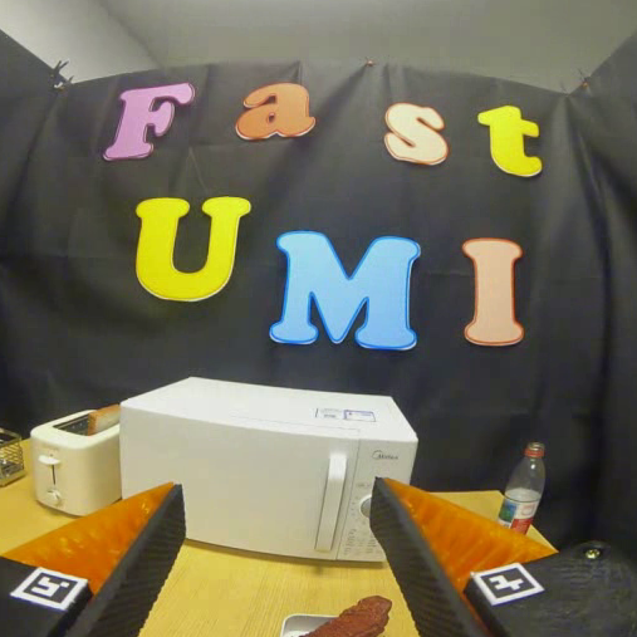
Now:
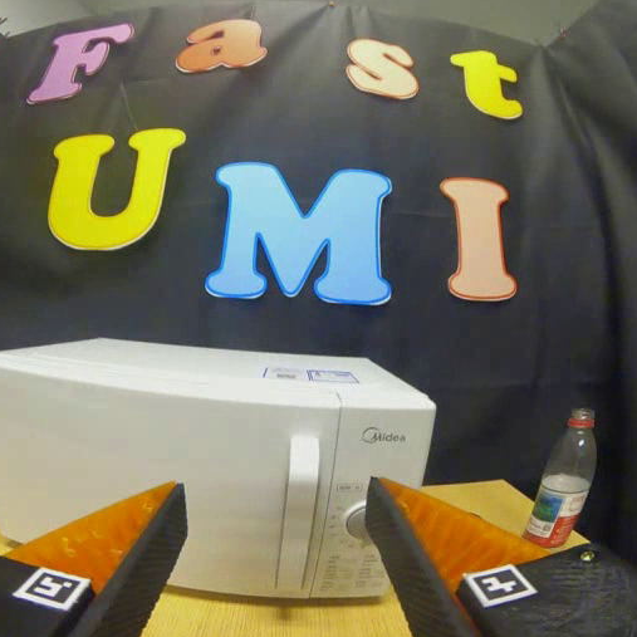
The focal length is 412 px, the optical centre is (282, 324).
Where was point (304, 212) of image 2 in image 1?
[348, 275]
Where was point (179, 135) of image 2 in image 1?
[245, 204]
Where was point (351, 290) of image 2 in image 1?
[385, 339]
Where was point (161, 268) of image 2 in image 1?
[233, 317]
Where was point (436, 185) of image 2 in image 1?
[459, 246]
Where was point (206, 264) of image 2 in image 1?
[270, 316]
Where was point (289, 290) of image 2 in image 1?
[336, 338]
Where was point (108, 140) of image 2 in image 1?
[184, 203]
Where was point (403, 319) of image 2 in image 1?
[427, 361]
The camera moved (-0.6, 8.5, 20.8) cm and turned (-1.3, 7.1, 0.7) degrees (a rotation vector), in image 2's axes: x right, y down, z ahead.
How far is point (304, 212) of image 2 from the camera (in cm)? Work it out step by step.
In image 1: (348, 275)
Lens distortion: too large to triangulate
Depth by eye ≈ 77.5 cm
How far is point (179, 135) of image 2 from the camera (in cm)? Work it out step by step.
In image 1: (245, 204)
Lens distortion: too large to triangulate
Depth by eye ≈ 78.8 cm
